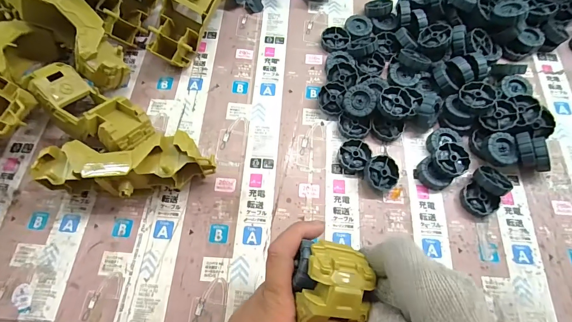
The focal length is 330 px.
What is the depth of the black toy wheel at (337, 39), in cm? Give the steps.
Endpoints: (320, 39), (350, 39)
True size ≈ 4.2 cm
Apparent size = 350 − 320 = 30 px
Depth = focal length × true size / apparent size = 330 × 4.2 / 30 = 46.2 cm
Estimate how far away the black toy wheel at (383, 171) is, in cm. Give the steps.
Endpoints: (382, 154), (382, 192)
True size ≈ 4.2 cm
Apparent size = 192 − 154 = 38 px
Depth = focal length × true size / apparent size = 330 × 4.2 / 38 = 36.5 cm
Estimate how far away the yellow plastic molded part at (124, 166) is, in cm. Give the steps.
Endpoints: (31, 175), (214, 157)
True size ≈ 19.7 cm
Apparent size = √((214 − 31)² + (175 − 157)²) = 184 px
Depth = focal length × true size / apparent size = 330 × 19.7 / 184 = 35.3 cm
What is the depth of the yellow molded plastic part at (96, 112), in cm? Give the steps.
Endpoints: (27, 75), (142, 141)
True size ≈ 14.8 cm
Apparent size = √((142 − 27)² + (141 − 75)²) = 133 px
Depth = focal length × true size / apparent size = 330 × 14.8 / 133 = 36.7 cm
